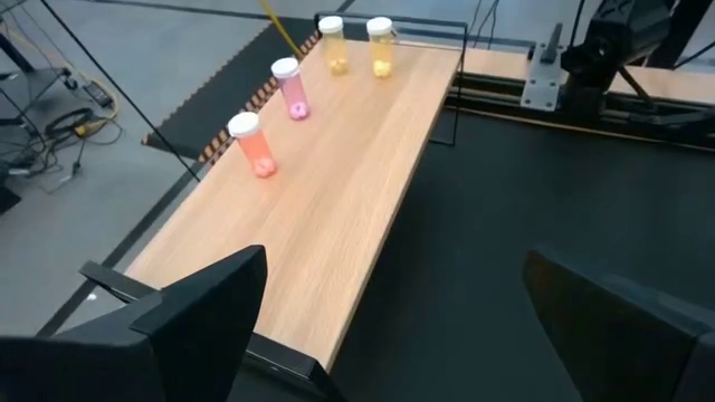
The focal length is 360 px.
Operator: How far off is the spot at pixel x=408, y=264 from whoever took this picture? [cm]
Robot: Around 44.2 cm.
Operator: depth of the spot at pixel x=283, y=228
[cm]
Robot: Depth: 31.0 cm.
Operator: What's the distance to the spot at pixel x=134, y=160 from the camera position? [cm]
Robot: That's 199.1 cm.
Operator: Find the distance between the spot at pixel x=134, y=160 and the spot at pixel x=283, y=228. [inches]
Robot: 81.7 in or so.
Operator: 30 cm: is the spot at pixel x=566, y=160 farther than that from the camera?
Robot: yes
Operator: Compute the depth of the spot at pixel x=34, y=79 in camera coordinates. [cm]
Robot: Its depth is about 245.2 cm.
